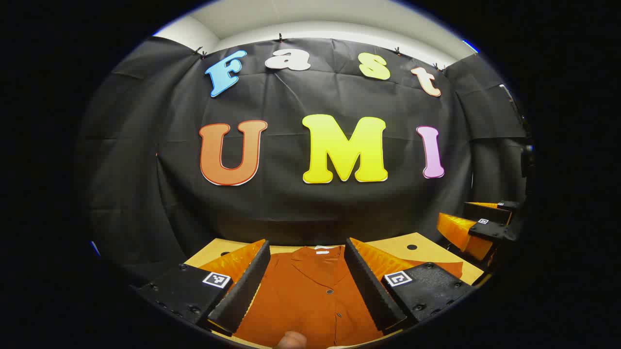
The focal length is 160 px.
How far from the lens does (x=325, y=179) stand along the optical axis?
0.602m

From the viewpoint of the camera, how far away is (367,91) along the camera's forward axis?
24.38 inches

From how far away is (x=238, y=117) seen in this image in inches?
23.42

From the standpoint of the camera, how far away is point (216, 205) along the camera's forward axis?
1.936ft

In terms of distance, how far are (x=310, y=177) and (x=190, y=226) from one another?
68.4 centimetres

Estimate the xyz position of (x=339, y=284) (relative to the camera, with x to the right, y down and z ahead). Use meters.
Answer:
(0.100, 0.398, 0.386)

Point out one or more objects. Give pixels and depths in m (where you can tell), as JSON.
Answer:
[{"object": "rust-orange buttoned shirt", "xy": [305, 295]}, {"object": "wooden table", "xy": [417, 241], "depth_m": 0.583}]

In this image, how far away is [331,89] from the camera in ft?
2.009

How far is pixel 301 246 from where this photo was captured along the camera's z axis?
0.676 meters

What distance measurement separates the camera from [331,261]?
1.806ft

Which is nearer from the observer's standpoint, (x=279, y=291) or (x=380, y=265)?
(x=380, y=265)

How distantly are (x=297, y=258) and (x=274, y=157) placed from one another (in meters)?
0.488

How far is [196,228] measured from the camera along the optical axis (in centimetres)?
61.5

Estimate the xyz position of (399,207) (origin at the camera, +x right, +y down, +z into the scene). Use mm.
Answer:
(418, 163, 625)

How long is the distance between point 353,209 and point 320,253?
0.271 m

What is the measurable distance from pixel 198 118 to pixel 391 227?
1.133 m

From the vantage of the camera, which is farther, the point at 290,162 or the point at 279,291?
the point at 290,162

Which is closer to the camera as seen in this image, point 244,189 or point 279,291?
point 279,291
